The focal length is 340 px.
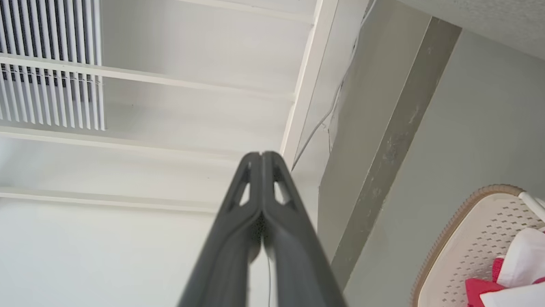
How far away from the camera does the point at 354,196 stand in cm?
88.0

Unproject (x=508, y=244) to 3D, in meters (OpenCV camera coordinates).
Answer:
(0.319, 0.123, 0.471)

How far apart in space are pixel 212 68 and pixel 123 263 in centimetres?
63.1

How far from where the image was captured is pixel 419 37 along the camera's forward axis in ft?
2.193

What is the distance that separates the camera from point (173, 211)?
1.004 m

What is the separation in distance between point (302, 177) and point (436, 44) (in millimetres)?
591

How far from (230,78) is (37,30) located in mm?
525

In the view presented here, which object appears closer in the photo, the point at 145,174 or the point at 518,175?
the point at 518,175

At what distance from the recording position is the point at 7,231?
2.938 ft

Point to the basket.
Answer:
[449,274]

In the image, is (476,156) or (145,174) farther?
(145,174)

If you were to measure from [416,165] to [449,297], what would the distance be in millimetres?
310

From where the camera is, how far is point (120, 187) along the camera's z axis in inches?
38.87

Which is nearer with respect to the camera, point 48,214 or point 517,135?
point 517,135

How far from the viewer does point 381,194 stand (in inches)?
33.80

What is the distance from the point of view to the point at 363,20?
2.944ft

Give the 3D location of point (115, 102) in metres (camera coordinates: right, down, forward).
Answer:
(-0.492, -0.159, 1.025)

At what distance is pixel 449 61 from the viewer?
67.9 centimetres
